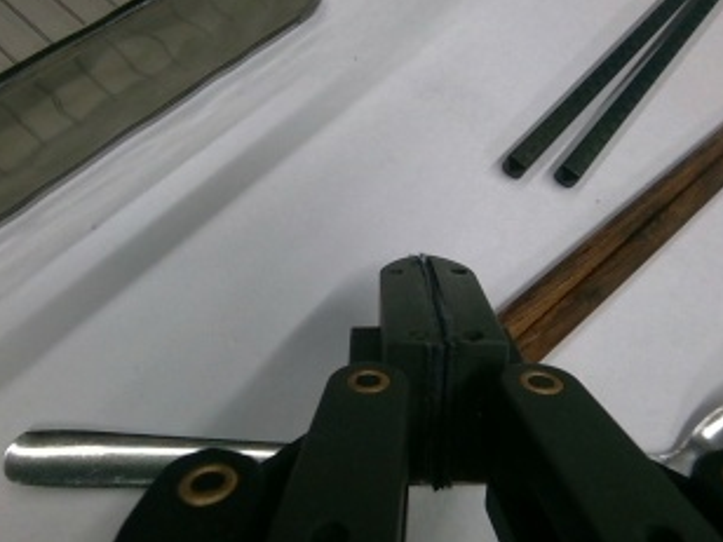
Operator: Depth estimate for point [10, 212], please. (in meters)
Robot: 0.118
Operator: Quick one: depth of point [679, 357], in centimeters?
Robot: 12.0
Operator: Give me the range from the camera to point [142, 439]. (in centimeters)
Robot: 10.4
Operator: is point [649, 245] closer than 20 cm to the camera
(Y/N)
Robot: Y
